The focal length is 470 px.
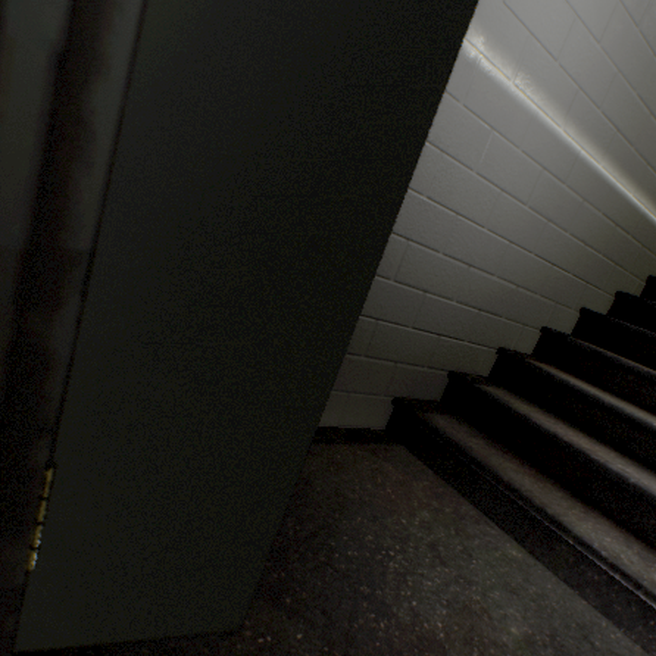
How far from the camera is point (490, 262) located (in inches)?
85.3

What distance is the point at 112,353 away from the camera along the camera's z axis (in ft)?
2.07

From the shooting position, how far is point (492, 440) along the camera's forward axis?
202 centimetres

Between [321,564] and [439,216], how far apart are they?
137 cm

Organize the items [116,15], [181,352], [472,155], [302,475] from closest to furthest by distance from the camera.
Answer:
[116,15] < [181,352] < [302,475] < [472,155]

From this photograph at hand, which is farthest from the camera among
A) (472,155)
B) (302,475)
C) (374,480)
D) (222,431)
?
(472,155)

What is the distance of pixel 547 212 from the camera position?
2.25 metres

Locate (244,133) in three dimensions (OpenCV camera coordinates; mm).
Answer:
(-99, -232, 610)

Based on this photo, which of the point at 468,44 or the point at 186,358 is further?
the point at 468,44

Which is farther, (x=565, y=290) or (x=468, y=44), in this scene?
(x=565, y=290)

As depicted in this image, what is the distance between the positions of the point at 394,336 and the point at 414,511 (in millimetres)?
757

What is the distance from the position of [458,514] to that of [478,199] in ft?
4.16

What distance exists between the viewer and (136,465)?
69cm

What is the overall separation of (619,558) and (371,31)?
5.03 ft

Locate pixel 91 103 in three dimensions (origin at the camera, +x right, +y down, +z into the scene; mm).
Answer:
(-240, -226, 530)

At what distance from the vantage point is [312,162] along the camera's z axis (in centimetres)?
65

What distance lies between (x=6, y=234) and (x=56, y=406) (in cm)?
22

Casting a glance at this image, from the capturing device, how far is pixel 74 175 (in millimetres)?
542

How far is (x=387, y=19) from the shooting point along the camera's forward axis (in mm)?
630

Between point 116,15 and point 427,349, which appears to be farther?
point 427,349

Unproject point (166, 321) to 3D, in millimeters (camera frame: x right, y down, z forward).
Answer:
(-212, -5, 644)

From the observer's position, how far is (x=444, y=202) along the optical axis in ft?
6.23

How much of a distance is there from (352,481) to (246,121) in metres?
1.29
